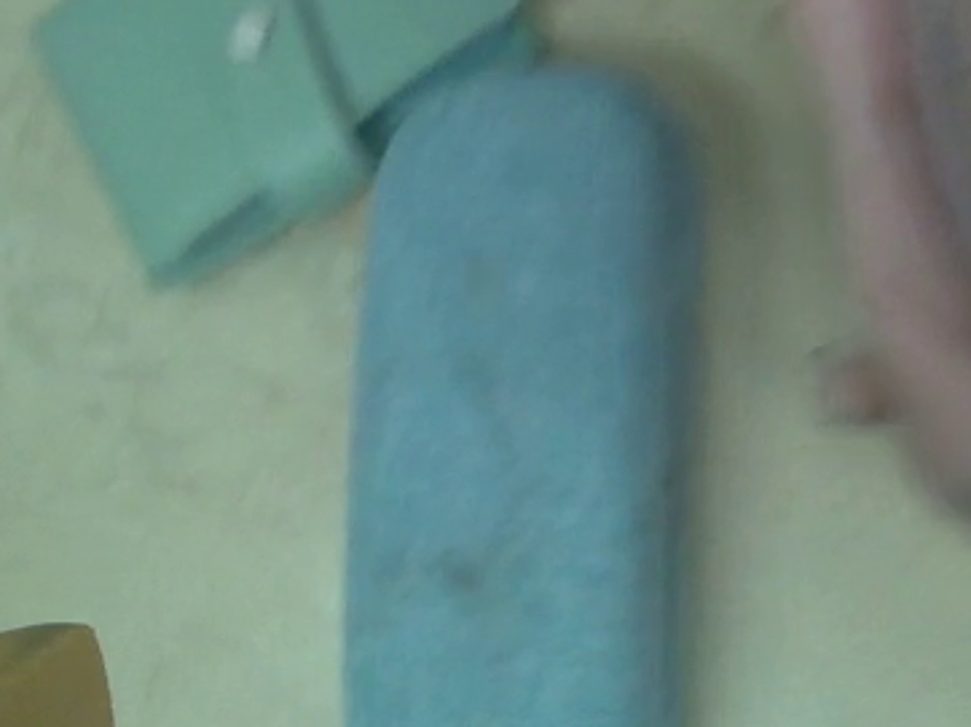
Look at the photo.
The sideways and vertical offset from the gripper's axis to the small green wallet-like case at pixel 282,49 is 0.06 m left and 0.02 m up.
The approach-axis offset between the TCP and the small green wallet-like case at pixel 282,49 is 0.15 m.
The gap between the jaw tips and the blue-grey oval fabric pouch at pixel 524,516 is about 0.08 m.
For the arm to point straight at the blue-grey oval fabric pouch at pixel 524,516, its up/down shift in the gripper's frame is 0.04 m down.
